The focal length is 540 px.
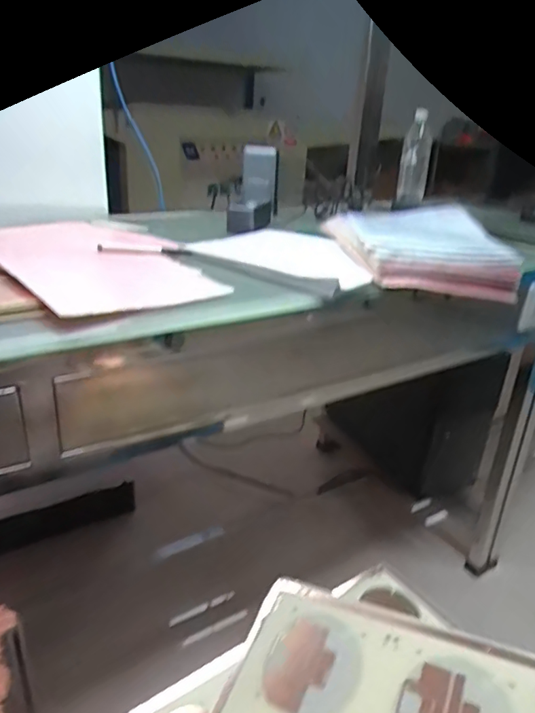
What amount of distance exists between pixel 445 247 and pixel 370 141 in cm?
60.5

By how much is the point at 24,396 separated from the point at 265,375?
0.988 ft

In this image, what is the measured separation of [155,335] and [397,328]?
1.142ft

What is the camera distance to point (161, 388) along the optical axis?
627 mm

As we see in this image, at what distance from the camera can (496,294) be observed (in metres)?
0.756

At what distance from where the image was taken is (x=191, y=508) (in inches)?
58.59

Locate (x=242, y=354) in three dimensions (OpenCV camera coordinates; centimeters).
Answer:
(-3.2, -0.2, 66.9)

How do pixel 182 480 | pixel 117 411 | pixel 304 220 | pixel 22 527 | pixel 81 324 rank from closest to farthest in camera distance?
1. pixel 81 324
2. pixel 117 411
3. pixel 304 220
4. pixel 22 527
5. pixel 182 480

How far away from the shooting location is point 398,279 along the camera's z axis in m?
0.710

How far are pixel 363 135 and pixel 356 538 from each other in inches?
37.02

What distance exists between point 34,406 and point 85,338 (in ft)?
0.264

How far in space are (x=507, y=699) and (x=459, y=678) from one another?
0.086ft

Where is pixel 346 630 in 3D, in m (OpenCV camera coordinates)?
(0.052, 0.180, 0.353)

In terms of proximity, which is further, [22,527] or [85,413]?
[22,527]

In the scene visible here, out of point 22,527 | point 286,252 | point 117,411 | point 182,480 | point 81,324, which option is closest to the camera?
point 81,324

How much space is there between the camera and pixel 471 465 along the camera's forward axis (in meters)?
1.248

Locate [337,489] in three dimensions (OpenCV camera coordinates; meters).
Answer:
(0.164, 0.315, 1.268)

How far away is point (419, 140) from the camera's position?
4.270 ft

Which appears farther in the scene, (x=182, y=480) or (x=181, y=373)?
(x=182, y=480)

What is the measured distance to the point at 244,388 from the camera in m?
0.701

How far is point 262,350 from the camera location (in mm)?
681

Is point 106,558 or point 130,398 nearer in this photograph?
point 130,398

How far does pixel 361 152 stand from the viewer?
1274mm
